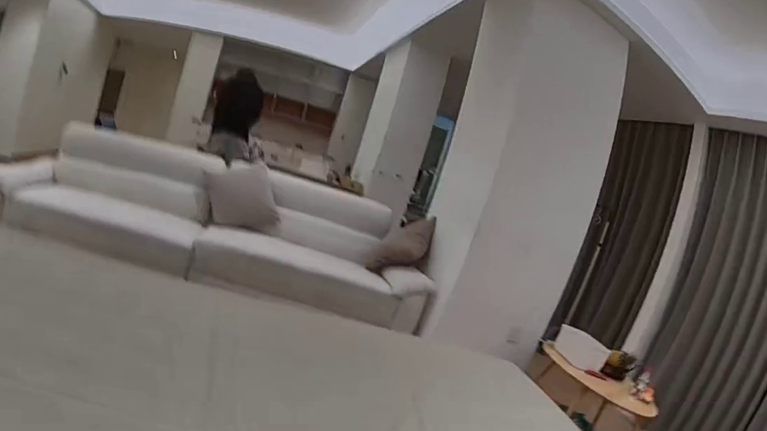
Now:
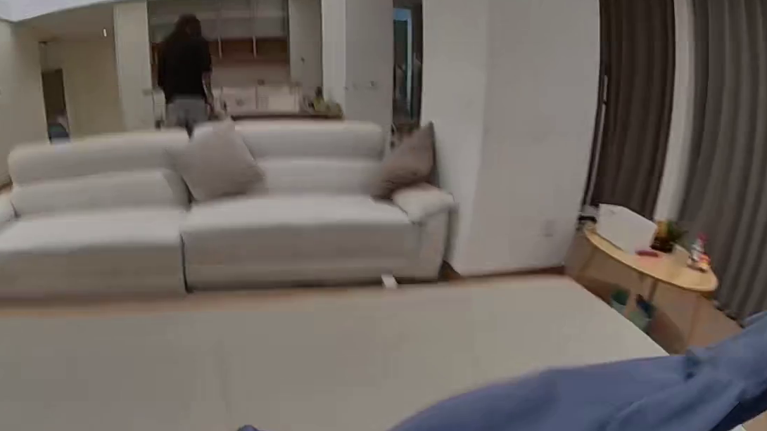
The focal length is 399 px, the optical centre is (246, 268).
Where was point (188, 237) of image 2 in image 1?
[200, 247]
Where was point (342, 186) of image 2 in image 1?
[342, 250]
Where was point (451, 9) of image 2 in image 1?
[480, 125]
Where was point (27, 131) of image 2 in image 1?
[81, 114]
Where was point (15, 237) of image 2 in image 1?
[49, 195]
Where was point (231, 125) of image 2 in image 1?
[265, 168]
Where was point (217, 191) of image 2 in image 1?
[234, 221]
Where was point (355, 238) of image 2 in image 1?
[341, 294]
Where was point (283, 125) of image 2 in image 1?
[308, 184]
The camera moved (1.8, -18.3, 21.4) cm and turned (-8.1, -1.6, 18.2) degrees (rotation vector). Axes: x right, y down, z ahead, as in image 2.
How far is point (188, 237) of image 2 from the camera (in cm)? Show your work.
In image 1: (200, 247)
Lens distortion: small
Without the rotation = (200, 247) rotated by (8.1, 1.6, -18.2) degrees = (197, 205)
Parallax in y = 205 - 237 = -32 px
Pixels from centre = 205 - 268 = -63 px
Depth = (focal length × move down - pixels from centre × move ahead) / parallax = (399 × (-18.3) - (-63) × 21.4) / (-32) = (-7301.7 - (-1348.2)) / (-32) = -5953.5 / (-32) = 186.0 cm
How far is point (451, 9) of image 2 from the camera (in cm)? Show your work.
In image 1: (480, 125)
Lens distortion: too large to triangulate
Depth ≈ 151.0 cm
